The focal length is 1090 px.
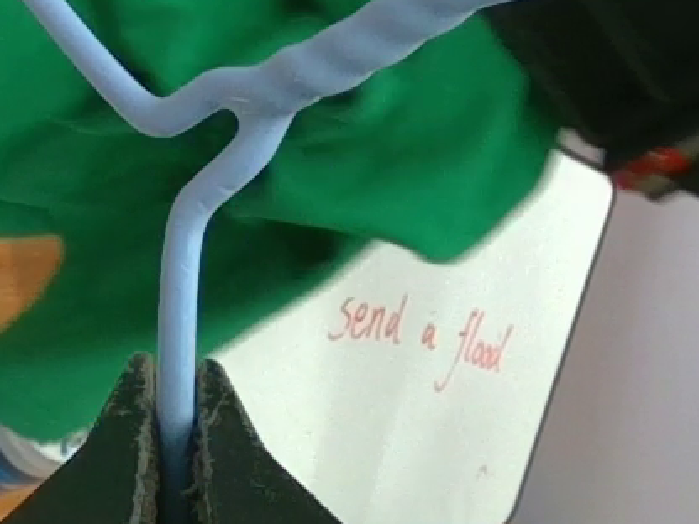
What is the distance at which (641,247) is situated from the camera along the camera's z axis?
0.93 metres

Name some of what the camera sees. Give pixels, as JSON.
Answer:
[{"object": "hanger", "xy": [357, 41]}]

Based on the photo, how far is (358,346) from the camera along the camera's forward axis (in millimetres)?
675

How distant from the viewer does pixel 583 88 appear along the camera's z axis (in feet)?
1.03

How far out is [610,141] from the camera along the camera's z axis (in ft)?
1.03

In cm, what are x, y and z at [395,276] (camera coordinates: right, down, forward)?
(2.5, 0.9, 68.8)

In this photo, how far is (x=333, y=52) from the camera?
4.84 inches

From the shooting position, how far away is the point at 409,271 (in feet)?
2.29

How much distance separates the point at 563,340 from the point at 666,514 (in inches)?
6.85

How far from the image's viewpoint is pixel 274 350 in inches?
24.11

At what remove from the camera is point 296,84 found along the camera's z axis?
0.412 feet

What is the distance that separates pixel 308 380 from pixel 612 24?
0.38 m

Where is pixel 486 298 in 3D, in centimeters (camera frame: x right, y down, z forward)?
(9.1, 2.5, 78.0)

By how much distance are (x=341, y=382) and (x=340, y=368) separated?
1.1 cm
